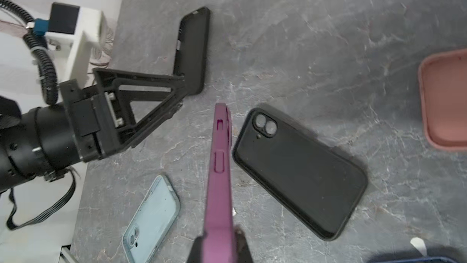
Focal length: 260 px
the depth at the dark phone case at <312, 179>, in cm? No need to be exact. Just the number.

27

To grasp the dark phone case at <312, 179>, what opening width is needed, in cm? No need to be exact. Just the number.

8

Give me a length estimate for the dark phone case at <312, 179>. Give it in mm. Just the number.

151

